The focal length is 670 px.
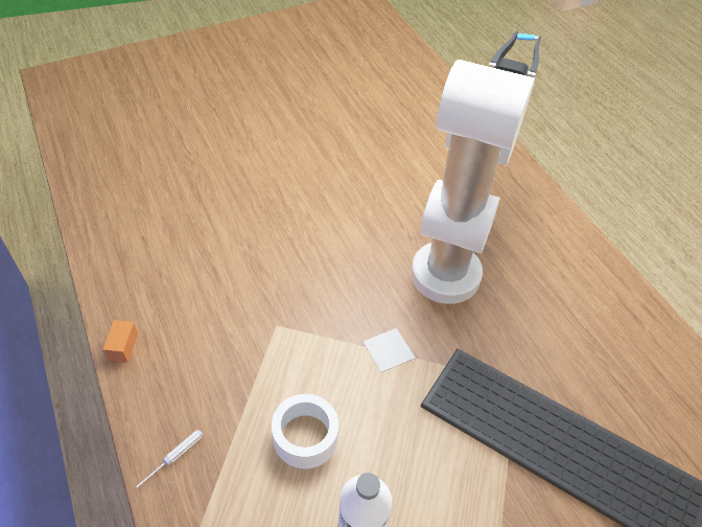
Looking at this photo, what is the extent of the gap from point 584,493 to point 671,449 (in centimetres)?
17.9

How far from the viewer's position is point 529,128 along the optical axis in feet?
9.304

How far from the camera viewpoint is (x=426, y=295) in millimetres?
1252

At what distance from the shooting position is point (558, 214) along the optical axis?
1.407m

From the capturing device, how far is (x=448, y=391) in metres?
1.123

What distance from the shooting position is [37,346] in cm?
202.3

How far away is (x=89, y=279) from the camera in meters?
1.256

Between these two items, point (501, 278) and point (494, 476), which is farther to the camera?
point (501, 278)

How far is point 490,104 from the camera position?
2.952 feet

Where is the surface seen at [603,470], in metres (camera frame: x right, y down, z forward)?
(0.387, 0.317, 1.046)

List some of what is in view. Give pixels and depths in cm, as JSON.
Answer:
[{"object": "block", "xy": [120, 341], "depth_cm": 113.1}, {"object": "screwdriver", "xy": [178, 451], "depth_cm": 103.8}, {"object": "tile", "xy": [389, 350], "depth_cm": 118.1}, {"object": "bottle", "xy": [365, 502], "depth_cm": 85.1}]

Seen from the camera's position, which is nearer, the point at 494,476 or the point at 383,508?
the point at 383,508

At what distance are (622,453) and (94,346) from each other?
2.939ft

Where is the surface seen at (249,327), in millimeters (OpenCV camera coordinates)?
(-185, 117, 1203)

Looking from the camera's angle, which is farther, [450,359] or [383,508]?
[450,359]

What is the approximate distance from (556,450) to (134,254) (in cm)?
84.4

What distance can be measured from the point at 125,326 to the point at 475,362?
0.610m

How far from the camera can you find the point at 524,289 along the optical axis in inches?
50.49
